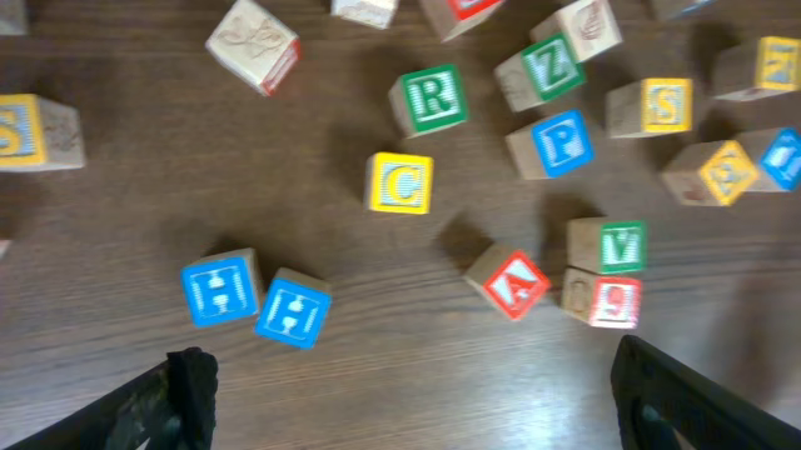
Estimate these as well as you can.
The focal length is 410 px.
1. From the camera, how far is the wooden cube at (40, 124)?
The camera is 0.179 m from the wooden cube at (40, 124).
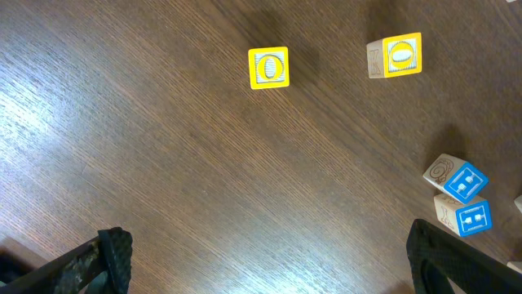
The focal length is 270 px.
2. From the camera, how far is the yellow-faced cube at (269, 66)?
The camera is 0.207 m from the yellow-faced cube at (269, 66).
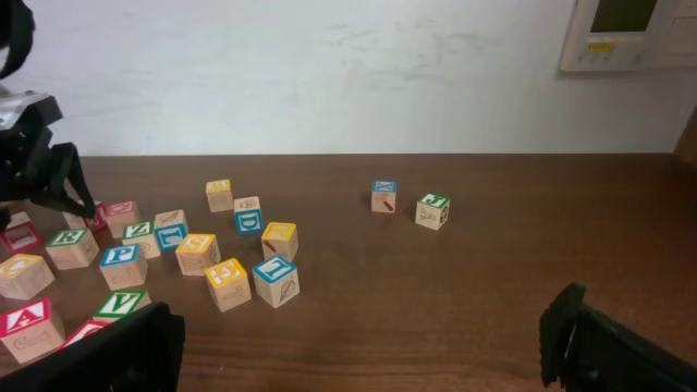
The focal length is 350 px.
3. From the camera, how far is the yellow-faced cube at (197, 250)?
The camera is 0.349 m from the yellow-faced cube at (197, 250).
